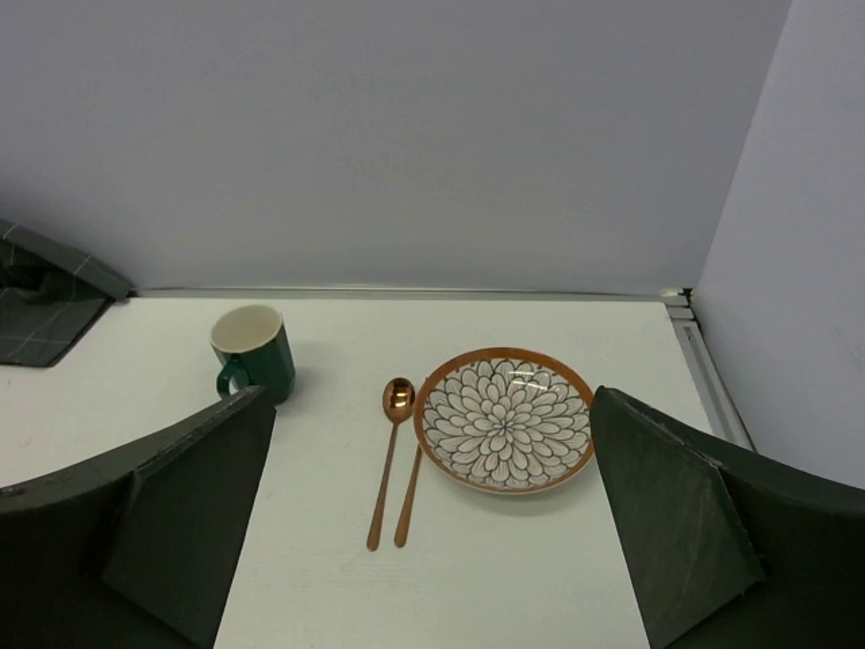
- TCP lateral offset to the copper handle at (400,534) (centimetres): 3 left
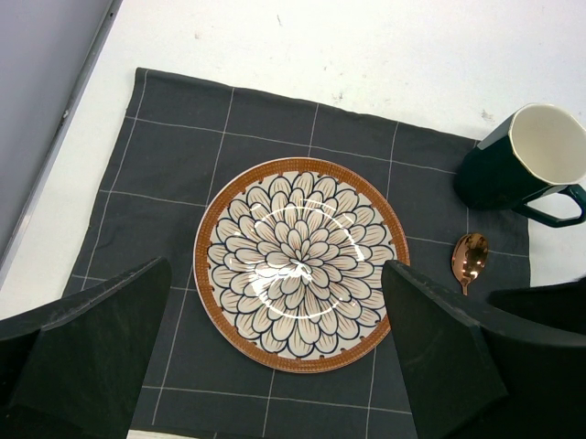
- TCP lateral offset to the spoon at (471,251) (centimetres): 20 right
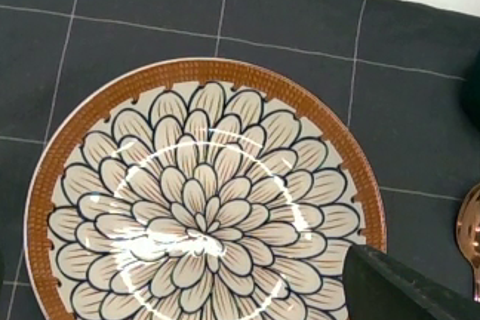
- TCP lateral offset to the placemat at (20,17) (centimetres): 11 left
